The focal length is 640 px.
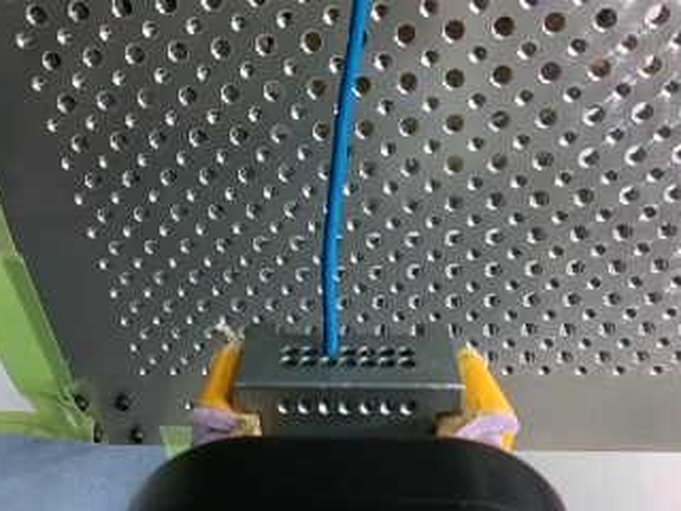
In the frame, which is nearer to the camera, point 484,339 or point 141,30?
point 141,30

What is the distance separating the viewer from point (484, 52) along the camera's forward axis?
274 millimetres

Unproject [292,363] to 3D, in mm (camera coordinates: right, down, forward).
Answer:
(-9, 20, 120)

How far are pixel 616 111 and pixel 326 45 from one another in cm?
12.9

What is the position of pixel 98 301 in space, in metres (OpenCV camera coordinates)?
(-0.140, 0.026, 0.370)

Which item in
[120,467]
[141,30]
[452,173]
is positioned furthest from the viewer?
[120,467]

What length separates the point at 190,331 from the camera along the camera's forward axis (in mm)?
375

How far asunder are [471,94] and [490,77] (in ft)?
0.04

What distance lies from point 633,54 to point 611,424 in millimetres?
221

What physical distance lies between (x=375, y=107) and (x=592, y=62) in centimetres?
9.3

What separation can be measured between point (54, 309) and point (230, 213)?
13.3 centimetres

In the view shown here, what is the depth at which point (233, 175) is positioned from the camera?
31.7 cm

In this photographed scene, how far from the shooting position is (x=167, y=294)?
14.26 inches

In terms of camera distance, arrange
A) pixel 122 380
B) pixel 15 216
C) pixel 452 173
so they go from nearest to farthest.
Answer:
pixel 452 173
pixel 15 216
pixel 122 380

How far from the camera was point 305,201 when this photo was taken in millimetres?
321

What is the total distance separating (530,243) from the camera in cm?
32.1

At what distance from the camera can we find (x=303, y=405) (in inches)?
4.55

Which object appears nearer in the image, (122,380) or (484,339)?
(484,339)

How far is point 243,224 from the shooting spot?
1.092 feet

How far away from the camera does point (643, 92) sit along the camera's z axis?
27.6 cm

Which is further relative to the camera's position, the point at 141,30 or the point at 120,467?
the point at 120,467

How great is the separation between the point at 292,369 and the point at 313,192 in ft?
0.69

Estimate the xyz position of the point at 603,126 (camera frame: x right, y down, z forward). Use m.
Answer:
(0.116, -0.057, 0.286)
